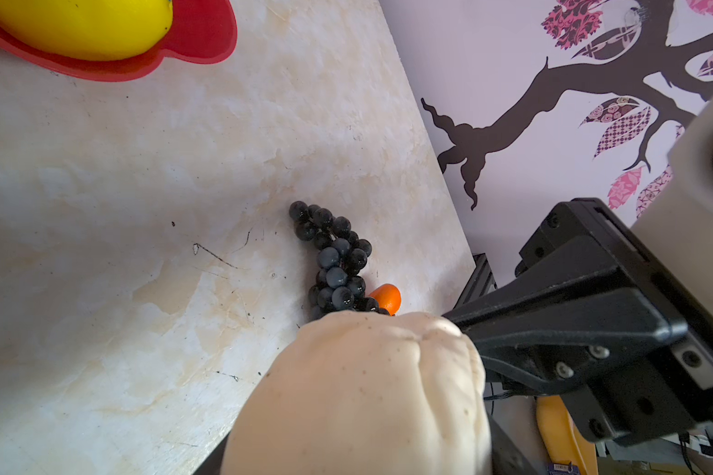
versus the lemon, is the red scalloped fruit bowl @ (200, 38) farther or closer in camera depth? farther
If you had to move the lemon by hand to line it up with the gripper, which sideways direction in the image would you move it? right
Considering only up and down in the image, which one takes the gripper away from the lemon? down
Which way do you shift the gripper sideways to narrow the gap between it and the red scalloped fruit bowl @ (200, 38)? left
